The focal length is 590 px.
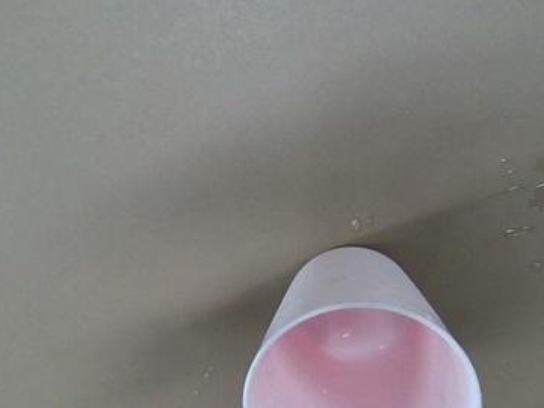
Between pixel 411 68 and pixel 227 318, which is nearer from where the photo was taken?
pixel 411 68

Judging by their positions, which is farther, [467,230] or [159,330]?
[159,330]

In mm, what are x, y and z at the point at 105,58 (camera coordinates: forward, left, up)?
(245, 70, 61)

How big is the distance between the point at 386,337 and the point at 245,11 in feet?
0.504

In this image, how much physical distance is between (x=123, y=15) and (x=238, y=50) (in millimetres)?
49

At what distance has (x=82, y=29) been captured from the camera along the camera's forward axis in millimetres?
243

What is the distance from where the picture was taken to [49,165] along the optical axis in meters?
0.259

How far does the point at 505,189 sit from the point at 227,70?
0.420ft

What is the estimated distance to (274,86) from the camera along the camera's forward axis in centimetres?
24.4

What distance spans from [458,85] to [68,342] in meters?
0.213

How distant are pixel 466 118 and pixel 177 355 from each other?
170 millimetres

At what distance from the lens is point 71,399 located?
289mm

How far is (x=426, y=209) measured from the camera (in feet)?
0.831

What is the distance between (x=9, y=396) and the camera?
11.46 inches

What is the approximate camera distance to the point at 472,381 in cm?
18.6

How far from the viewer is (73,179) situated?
0.260 meters

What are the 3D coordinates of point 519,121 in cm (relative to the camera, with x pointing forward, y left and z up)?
(24.1, -10.2, 3.4)

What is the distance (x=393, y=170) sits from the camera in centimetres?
25.0

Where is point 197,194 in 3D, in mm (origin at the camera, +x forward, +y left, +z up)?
(258, 33, 4)

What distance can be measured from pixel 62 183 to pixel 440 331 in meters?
0.172
